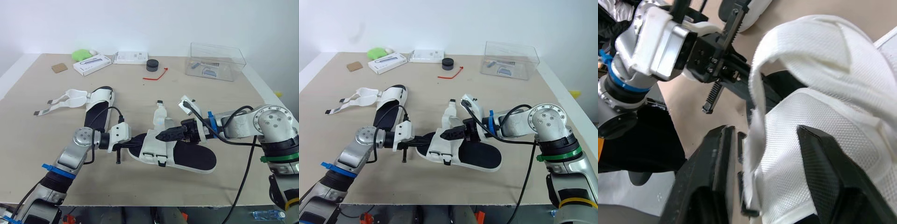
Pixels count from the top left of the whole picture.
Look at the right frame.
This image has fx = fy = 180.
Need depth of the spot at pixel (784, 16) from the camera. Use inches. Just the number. 10
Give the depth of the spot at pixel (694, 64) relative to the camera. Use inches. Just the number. 7
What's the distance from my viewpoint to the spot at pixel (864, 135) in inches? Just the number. 4
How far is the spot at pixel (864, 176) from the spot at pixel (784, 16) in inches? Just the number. 9
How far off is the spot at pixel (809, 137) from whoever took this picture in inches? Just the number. 3
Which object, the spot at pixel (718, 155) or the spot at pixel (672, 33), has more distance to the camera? spot at pixel (672, 33)
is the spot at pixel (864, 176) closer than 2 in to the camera No.
